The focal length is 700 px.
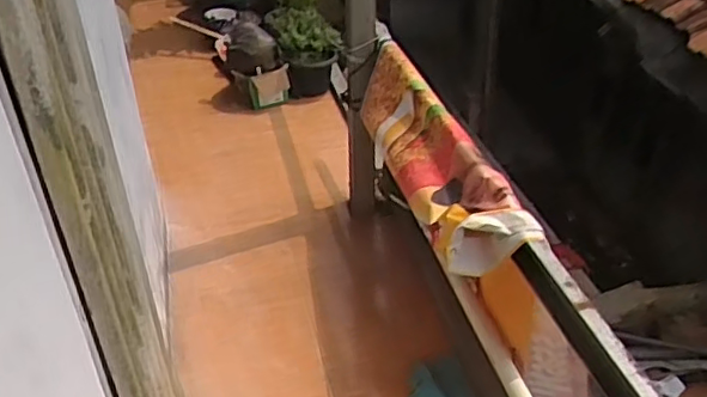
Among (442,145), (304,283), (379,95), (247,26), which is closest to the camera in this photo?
(442,145)

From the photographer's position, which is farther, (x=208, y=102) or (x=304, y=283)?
(x=208, y=102)

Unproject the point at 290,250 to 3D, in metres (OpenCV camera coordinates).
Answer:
(-0.194, 0.159, 2.143)

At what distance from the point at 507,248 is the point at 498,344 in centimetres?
39.4

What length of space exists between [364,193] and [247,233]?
1.284 ft

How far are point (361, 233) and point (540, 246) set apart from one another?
1.169 metres

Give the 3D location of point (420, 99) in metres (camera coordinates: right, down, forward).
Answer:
(0.162, -0.238, 1.692)

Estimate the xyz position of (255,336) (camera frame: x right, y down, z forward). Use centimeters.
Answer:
(-26.3, 37.0, 187.5)

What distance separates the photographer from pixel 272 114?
2822mm

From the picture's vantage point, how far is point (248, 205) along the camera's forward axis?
2.395 m

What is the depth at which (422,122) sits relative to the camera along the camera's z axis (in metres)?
1.658

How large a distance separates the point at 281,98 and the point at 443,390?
152.0cm

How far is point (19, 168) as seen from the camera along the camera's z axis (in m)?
0.726

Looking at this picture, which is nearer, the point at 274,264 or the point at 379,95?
the point at 379,95

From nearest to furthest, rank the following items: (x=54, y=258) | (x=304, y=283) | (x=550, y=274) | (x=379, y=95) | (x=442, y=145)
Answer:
(x=54, y=258), (x=550, y=274), (x=442, y=145), (x=379, y=95), (x=304, y=283)

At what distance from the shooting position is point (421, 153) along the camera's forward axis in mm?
1589

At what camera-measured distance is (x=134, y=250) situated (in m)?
1.329

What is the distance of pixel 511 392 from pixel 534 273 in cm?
41.4

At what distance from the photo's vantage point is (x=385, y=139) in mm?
1773

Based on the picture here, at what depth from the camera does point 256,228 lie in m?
2.155

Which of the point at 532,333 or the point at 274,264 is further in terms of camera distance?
the point at 274,264

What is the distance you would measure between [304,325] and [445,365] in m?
0.397

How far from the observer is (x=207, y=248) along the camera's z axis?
218.4 centimetres
